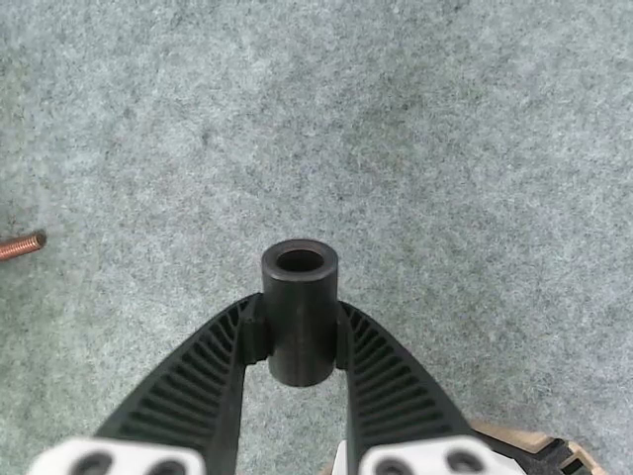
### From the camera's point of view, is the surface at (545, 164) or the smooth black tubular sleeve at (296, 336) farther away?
Looks like the surface at (545, 164).

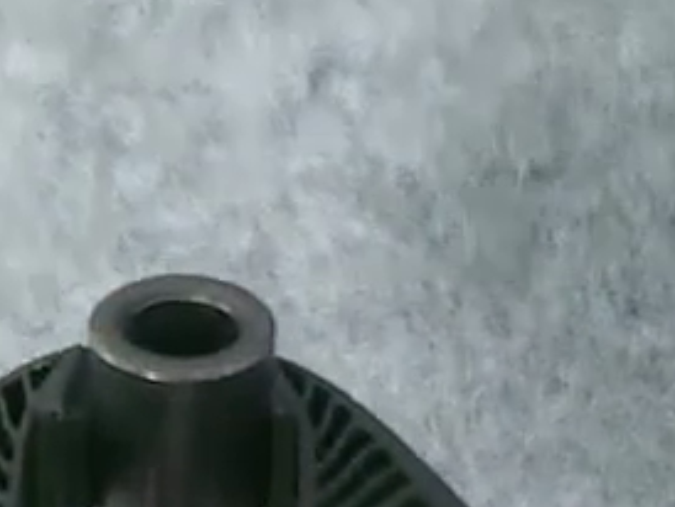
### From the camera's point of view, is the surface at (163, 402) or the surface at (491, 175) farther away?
Looks like the surface at (491, 175).

